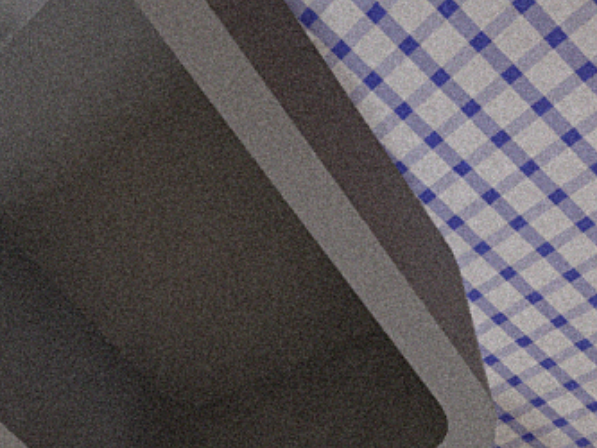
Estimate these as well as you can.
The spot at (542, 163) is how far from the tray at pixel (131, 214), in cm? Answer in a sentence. A straight line from the tray at pixel (131, 214) to the spot at (542, 163) would be 9.2 centimetres long.
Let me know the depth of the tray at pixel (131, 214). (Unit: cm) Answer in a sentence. The tray at pixel (131, 214) has a depth from the camera of 14.8 centimetres.
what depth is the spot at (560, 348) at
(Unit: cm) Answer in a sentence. From the lens, the spot at (560, 348) is about 16.0 centimetres away.
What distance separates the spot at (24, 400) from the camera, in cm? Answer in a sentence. In camera coordinates, the spot at (24, 400) has a depth of 13.2 centimetres.
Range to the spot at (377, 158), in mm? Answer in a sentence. The distance between the lens and the spot at (377, 158) is 127 millimetres.
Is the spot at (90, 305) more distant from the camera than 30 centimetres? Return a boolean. false
